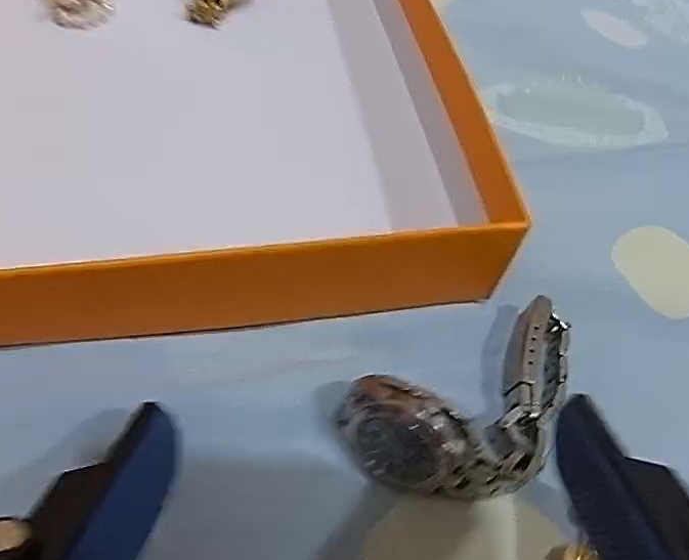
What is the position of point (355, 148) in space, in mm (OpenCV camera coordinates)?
(3, -38, 181)

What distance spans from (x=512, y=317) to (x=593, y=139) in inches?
3.14

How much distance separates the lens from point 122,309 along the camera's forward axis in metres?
0.129

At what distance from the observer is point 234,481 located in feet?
0.422

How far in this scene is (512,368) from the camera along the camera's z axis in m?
0.145

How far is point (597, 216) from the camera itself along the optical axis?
178mm

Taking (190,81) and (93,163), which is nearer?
(93,163)

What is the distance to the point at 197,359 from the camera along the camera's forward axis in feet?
0.464

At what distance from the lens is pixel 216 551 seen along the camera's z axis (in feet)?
0.395

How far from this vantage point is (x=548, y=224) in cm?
17.4

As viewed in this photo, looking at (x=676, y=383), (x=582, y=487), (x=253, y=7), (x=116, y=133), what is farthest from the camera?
(x=253, y=7)

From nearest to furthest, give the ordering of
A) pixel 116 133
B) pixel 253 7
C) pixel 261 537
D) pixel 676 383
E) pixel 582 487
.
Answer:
pixel 582 487
pixel 261 537
pixel 676 383
pixel 116 133
pixel 253 7

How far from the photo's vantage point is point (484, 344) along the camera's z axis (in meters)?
0.153

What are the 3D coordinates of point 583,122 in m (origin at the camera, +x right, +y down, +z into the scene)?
(0.082, -0.053, 0.201)

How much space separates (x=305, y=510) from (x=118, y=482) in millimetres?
53

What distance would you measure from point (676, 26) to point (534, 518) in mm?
238

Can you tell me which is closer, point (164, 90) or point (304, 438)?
point (304, 438)

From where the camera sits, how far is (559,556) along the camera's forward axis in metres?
0.126

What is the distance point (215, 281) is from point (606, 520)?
86mm

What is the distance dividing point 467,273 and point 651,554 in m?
0.083

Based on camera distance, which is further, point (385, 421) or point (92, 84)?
point (92, 84)

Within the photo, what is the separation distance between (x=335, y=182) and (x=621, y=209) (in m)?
0.089

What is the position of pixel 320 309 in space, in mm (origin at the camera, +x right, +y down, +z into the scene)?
(-5, 7, 146)
